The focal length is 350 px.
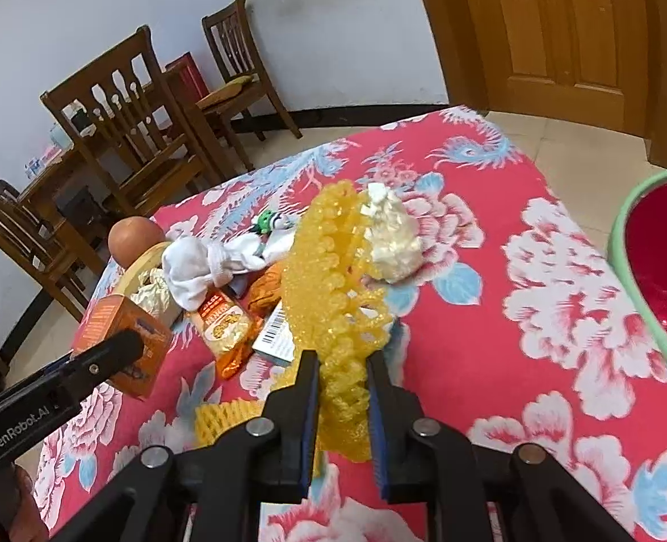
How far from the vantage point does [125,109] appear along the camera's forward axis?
0.886 m

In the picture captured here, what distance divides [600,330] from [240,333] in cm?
24.1

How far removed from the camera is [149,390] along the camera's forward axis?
0.179 metres

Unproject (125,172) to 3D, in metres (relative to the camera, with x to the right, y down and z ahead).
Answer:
(-0.738, -0.350, 1.041)

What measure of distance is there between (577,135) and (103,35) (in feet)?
9.720

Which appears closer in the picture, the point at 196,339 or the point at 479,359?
the point at 479,359

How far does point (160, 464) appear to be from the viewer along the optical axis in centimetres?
6.1

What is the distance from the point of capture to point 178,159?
1156mm

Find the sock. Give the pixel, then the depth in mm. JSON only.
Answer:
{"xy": [194, 265], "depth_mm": 262}

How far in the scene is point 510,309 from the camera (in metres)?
0.201

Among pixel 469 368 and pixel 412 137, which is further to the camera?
pixel 412 137

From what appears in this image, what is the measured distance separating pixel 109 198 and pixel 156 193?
32.5 cm

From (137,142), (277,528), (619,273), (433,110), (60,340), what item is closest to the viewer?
(277,528)

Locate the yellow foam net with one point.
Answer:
(333, 276)

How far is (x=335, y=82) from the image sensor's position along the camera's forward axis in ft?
5.253

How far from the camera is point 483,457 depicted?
0.219 ft

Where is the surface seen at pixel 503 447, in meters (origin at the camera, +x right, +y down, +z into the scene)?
(0.088, 0.091, 0.148)

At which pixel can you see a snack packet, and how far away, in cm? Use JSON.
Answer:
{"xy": [225, 324], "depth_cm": 24.9}

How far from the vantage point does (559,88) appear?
3.600 feet

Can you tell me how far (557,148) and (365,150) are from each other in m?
1.138
